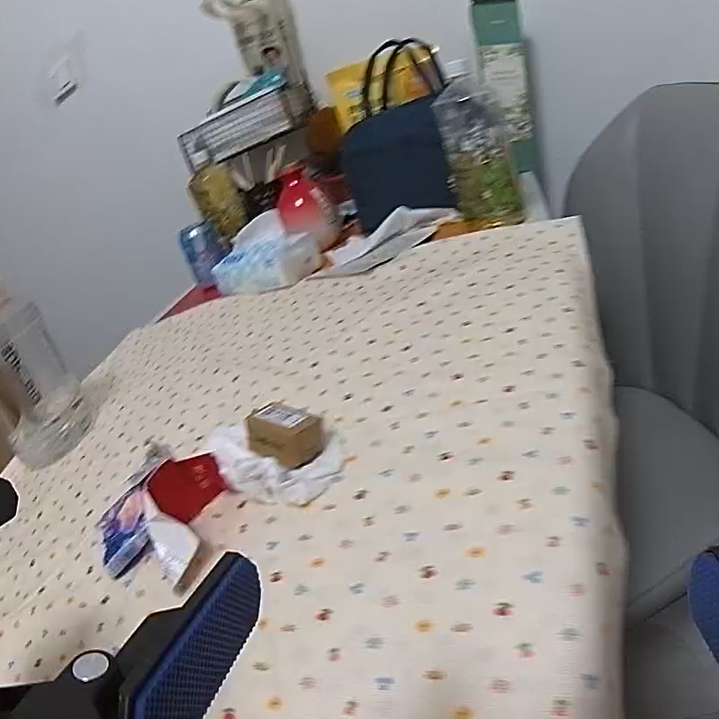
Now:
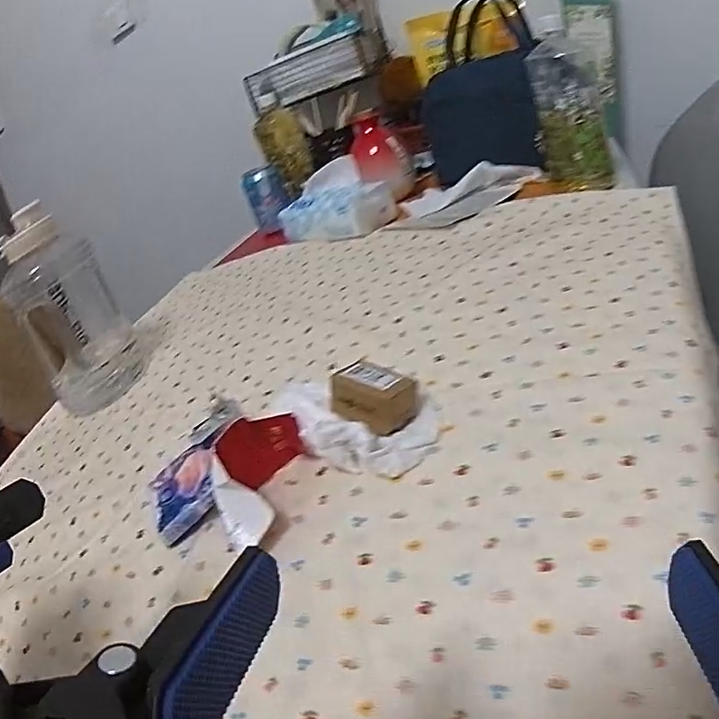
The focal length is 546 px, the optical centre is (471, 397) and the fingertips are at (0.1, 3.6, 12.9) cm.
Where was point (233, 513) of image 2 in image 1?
[164, 543]
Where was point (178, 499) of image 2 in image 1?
[119, 536]
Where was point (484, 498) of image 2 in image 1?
[378, 518]
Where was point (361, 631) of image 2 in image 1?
[271, 638]
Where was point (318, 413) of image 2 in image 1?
[238, 453]
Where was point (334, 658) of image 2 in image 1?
[248, 662]
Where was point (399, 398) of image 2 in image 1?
[305, 434]
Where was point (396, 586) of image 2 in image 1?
[301, 598]
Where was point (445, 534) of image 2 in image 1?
[344, 551]
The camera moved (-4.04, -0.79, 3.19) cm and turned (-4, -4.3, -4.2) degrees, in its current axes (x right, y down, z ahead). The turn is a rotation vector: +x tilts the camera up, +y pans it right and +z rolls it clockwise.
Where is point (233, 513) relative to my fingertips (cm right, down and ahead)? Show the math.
In image 1: (164, 543)
Lens distortion: too large to triangulate
Depth ~ 27.3 cm
Right of the camera ~ -13.0 cm
Down from the camera ~ 6.3 cm
Offset = (right, down, depth) - fingertips = (-13.0, 6.3, 27.3) - (0.1, 3.6, 12.9) = (-13.1, 2.7, 14.4) cm
Between the fingers? no
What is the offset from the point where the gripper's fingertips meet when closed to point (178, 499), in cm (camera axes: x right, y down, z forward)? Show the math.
In image 1: (119, 536)
Lens distortion: too large to triangulate
Depth ~ 30.0 cm
Right of the camera ~ -18.2 cm
Down from the camera ~ 6.4 cm
Offset = (right, down, depth) - fingertips = (-18.2, 6.4, 30.0) - (0.1, 3.6, 12.9) = (-18.3, 2.8, 17.1) cm
Between the fingers? no
